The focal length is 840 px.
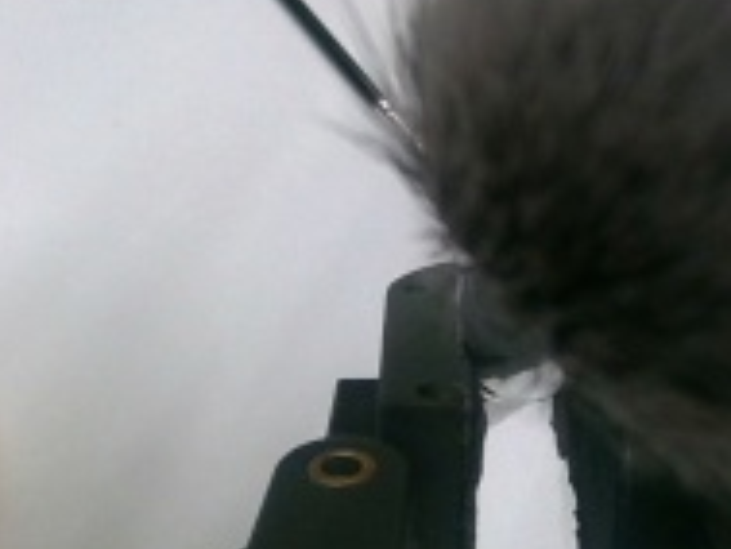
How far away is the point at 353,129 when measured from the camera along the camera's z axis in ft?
0.932

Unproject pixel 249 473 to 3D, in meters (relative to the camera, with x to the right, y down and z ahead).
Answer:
(-0.030, 0.053, 0.224)

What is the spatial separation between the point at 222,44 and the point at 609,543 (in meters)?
0.257

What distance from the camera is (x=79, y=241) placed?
256mm

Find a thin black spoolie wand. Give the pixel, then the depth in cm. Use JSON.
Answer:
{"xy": [295, 1], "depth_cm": 30.9}

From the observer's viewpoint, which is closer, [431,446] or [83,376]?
[431,446]

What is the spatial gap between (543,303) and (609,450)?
1.8 cm

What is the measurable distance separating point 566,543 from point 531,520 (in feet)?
0.036

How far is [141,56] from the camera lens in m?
0.294

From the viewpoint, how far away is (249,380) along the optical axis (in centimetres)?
23.7

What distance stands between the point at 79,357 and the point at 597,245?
0.649 feet

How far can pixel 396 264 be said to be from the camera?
0.259 m

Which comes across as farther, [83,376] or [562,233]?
[83,376]

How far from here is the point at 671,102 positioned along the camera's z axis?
6.2 centimetres

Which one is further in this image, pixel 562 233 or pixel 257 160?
pixel 257 160

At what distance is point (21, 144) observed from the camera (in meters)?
0.272

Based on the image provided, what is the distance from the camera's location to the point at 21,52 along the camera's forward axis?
29.0 centimetres

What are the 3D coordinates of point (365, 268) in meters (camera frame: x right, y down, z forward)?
(0.001, -0.002, 0.257)
